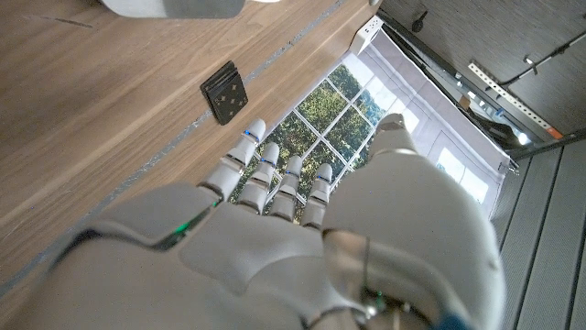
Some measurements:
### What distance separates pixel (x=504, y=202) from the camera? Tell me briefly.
About 0.855 m.

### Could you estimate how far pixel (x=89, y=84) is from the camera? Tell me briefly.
Depth: 0.194 m.

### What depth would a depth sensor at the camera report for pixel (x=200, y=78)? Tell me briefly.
Depth: 0.300 m.

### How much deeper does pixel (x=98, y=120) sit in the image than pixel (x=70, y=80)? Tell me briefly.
Pixel (x=98, y=120) sits 0.042 m further back.

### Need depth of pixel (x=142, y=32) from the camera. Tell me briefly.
Estimated at 0.201 m.

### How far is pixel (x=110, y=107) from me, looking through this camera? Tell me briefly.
About 0.224 m.

